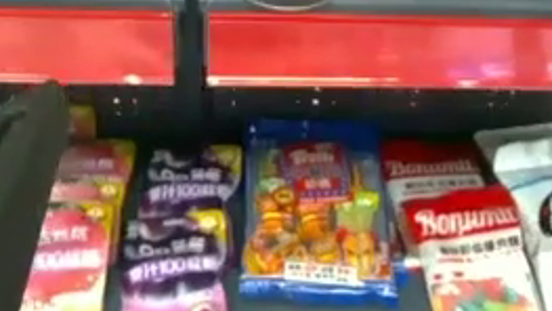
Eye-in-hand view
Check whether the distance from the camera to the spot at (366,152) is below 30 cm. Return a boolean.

false

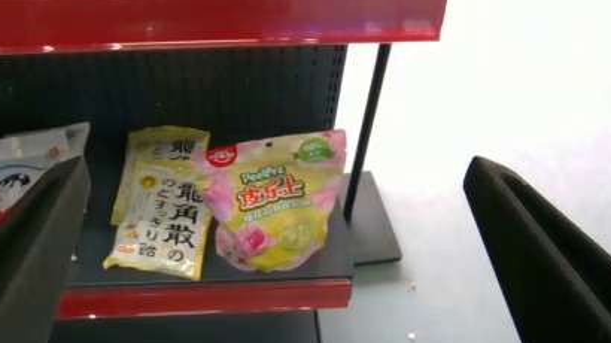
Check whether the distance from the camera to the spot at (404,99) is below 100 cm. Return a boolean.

false

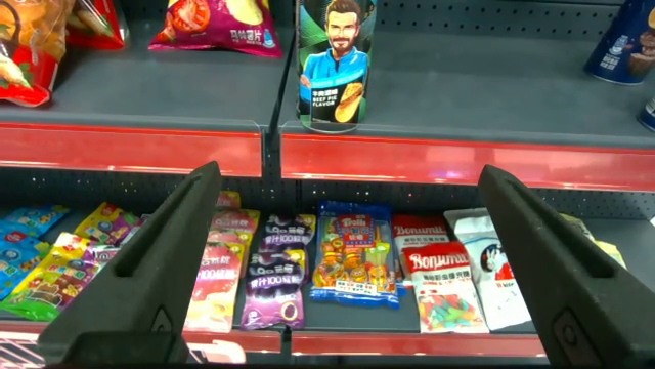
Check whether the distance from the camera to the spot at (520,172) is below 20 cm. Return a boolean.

false

